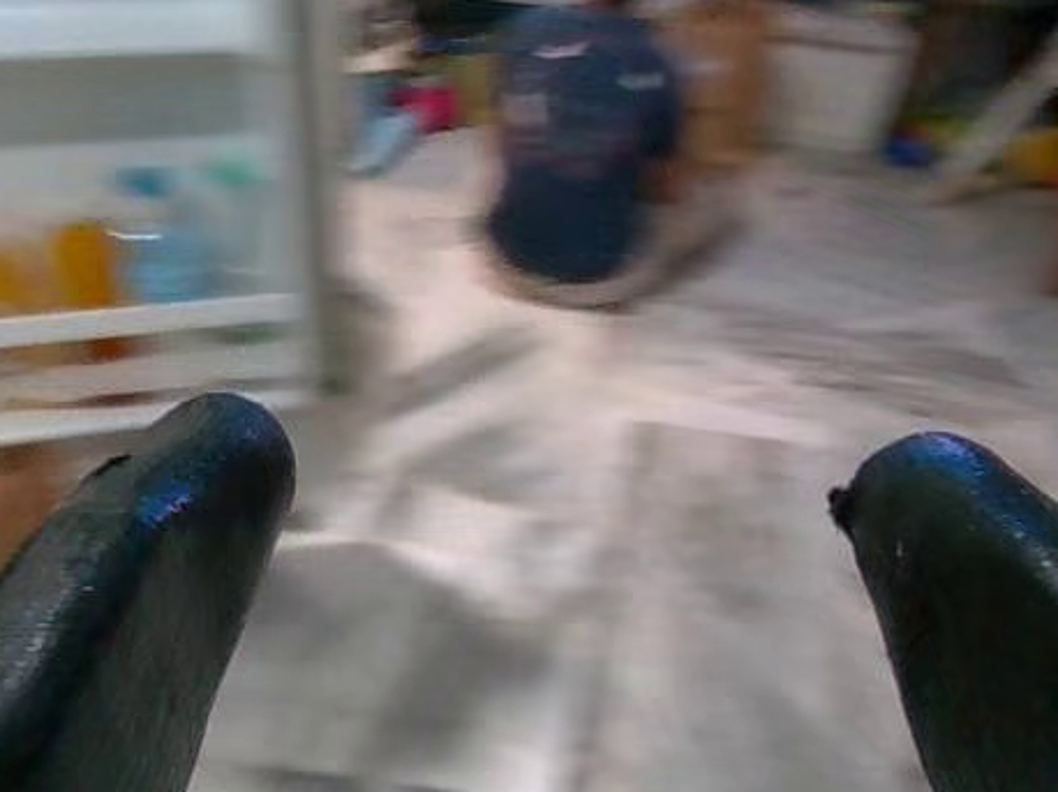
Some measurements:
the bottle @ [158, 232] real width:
7.7cm
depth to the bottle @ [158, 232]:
89.7cm
